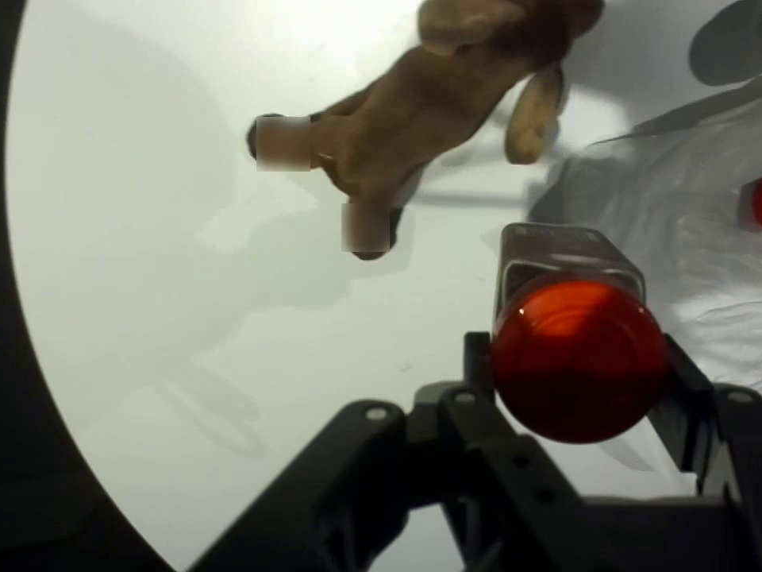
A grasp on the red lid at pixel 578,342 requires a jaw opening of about 4.4 cm.
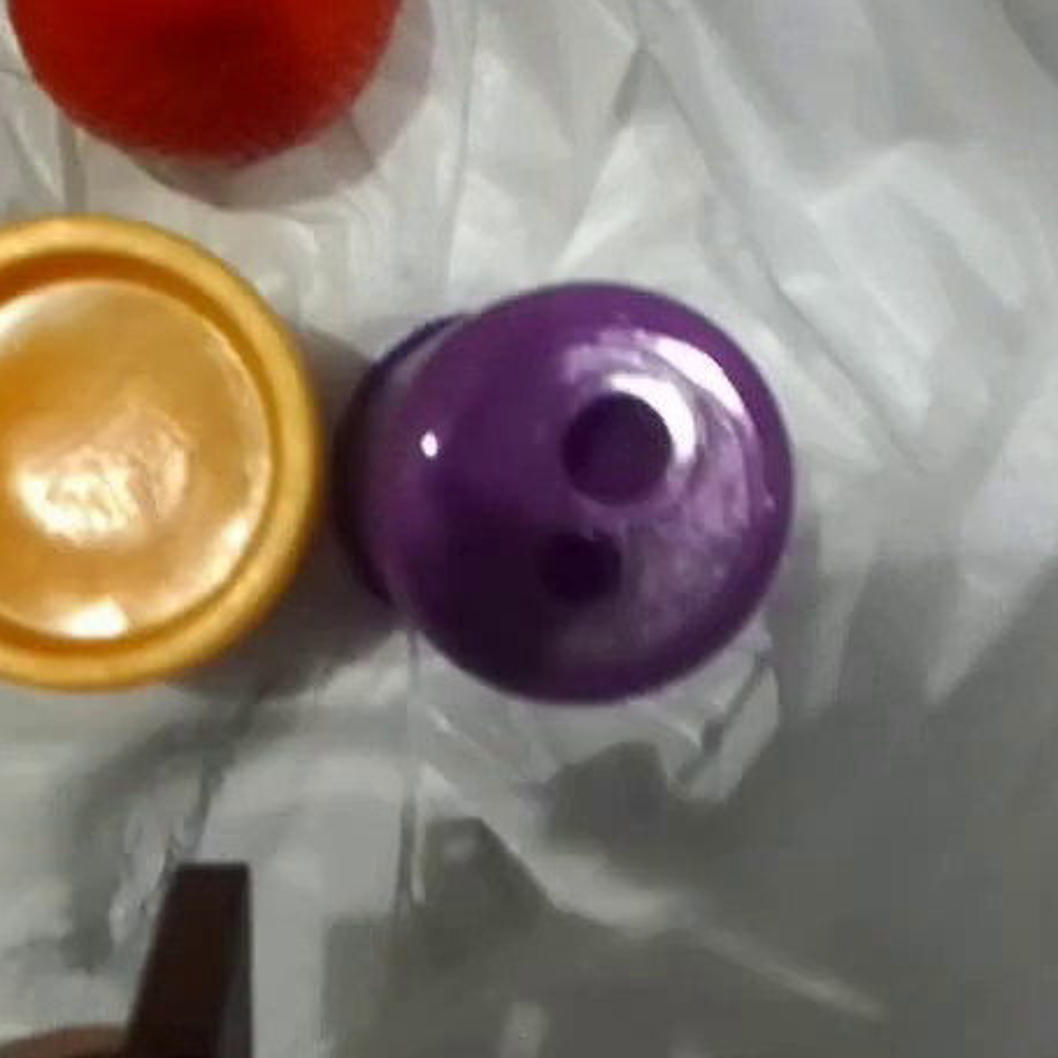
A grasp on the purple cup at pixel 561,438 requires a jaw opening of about 4.7 cm.
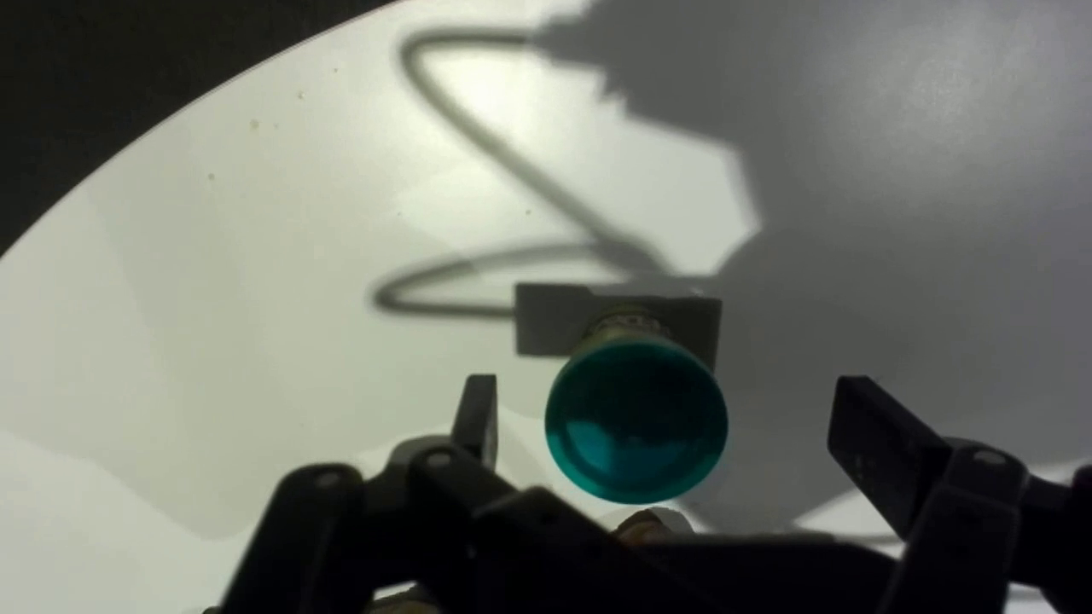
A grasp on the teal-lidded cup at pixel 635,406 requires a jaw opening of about 5.2 cm.
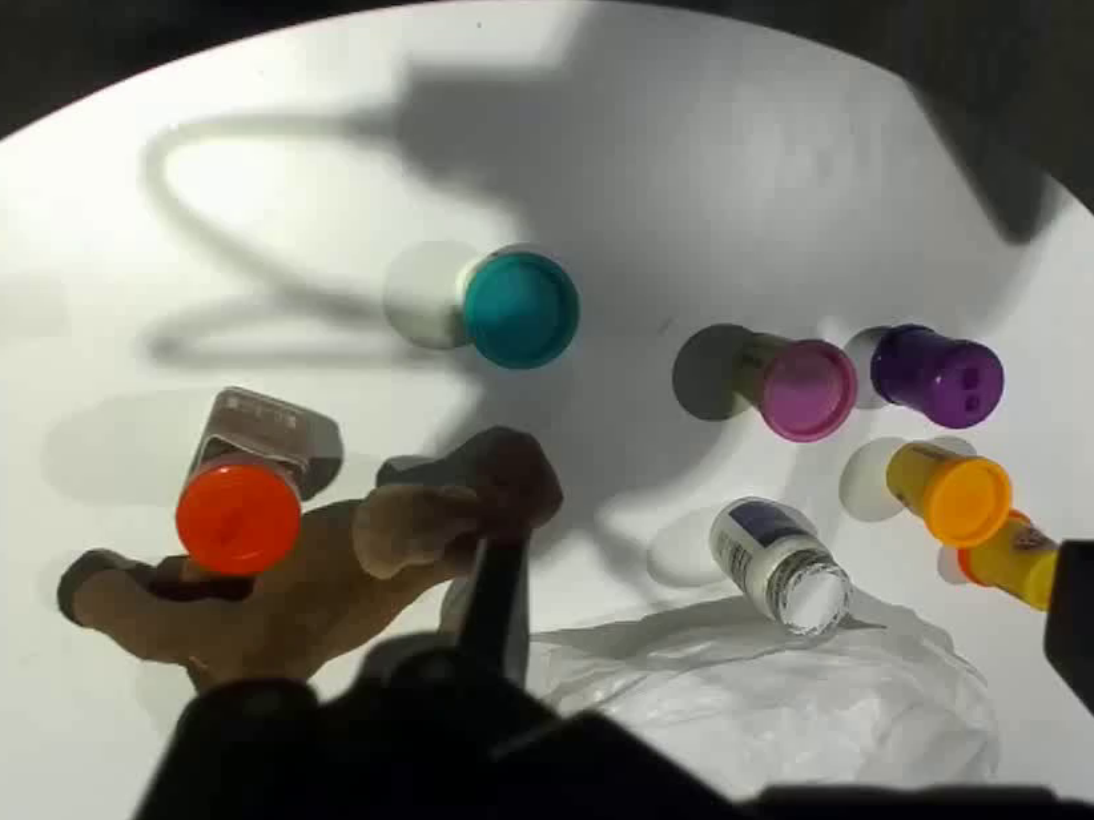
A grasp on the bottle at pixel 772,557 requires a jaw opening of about 4.5 cm.
